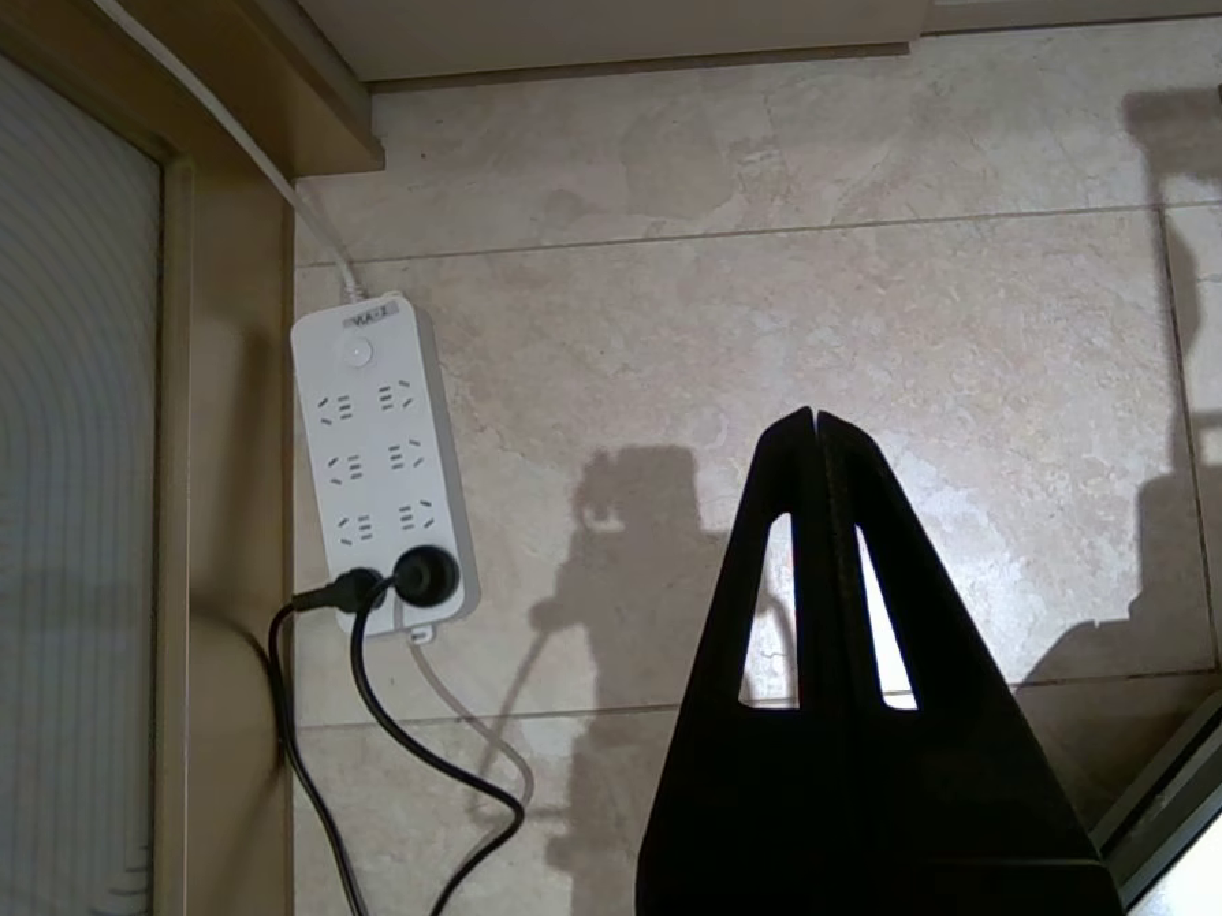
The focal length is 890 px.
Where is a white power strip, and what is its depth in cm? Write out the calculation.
Position in the image: (383, 458)
Endpoints: (355, 303), (412, 628)
Apparent span = √((412 − 355)² + (628 − 303)²) = 330 px
Physical span ≈ 22.5 cm
Depth = focal length × physical span ÷ apparent span = 890 × 22.5 ÷ 330 = 60.7 cm
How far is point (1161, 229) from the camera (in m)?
0.637
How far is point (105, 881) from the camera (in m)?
0.460
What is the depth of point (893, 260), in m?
0.639
